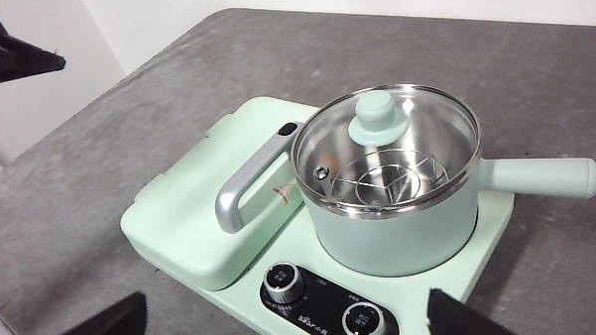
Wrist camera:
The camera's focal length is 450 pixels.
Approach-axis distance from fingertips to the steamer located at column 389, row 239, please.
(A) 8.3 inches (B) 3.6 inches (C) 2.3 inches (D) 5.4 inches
A
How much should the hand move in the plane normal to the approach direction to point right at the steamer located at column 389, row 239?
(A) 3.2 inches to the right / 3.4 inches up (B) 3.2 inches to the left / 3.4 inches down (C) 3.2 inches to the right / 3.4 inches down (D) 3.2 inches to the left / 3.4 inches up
C
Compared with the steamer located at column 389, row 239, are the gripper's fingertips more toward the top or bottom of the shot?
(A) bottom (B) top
A
